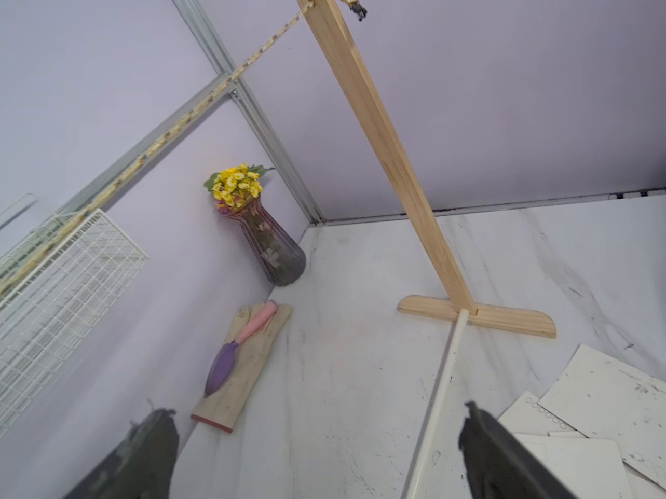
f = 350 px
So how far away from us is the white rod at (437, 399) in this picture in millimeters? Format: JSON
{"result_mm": 452}
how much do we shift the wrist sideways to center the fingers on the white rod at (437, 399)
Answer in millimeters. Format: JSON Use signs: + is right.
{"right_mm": 147}
